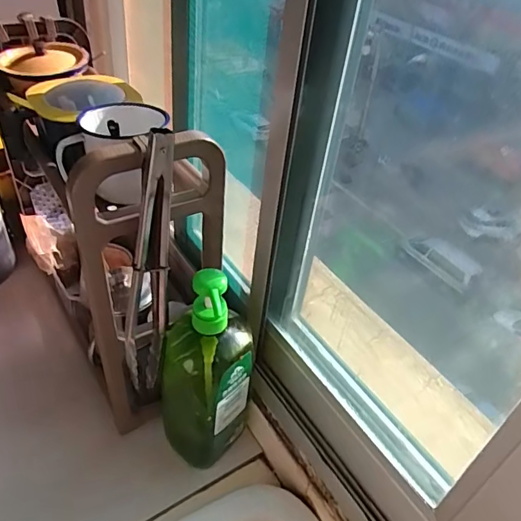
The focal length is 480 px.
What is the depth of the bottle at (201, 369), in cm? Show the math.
Edge pixels: (206, 268), (206, 468)
Physical size: about 22.7 cm
Apparent size = 468 - 268 = 200 px
Depth = focal length * physical size / apparent size = 480 * 22.7 / 200 = 54.5 cm
